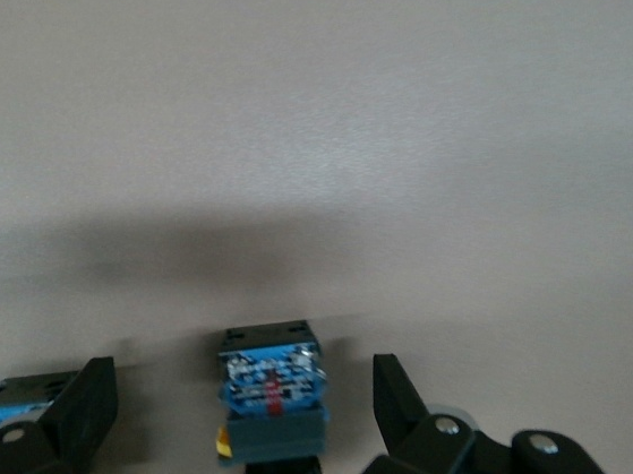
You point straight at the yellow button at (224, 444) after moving 0.006 m to the left and 0.019 m down.
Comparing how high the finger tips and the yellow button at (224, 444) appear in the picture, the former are higher.
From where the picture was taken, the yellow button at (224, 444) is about 0.147 m away.
